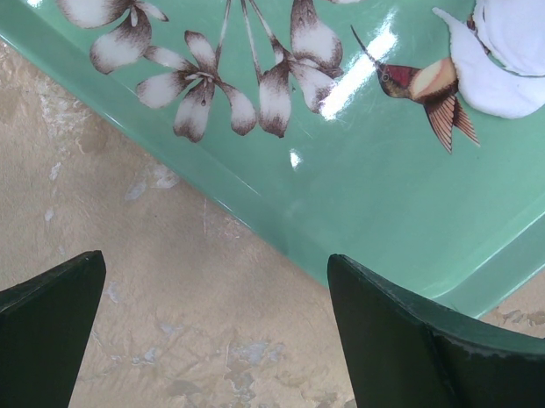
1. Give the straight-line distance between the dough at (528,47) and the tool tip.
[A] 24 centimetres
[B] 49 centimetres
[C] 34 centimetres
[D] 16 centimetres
[D]
